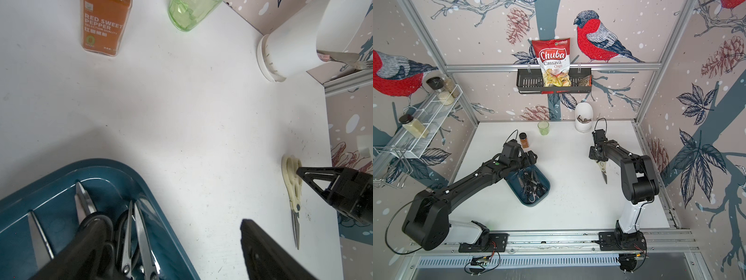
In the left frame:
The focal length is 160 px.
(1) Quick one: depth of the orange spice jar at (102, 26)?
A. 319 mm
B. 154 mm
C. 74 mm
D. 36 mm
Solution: B.
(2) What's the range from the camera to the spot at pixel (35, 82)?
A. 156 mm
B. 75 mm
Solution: A.
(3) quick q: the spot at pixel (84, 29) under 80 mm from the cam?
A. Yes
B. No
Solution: B.
